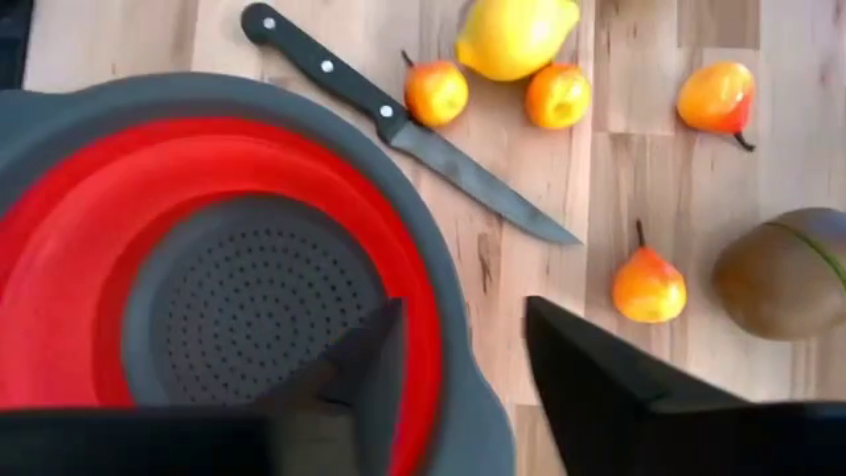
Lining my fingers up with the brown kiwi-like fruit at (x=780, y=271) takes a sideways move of 139 mm right.
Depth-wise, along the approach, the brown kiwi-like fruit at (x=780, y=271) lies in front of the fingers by 70 mm.
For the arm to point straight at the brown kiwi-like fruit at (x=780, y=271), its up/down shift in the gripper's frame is 22 mm down.
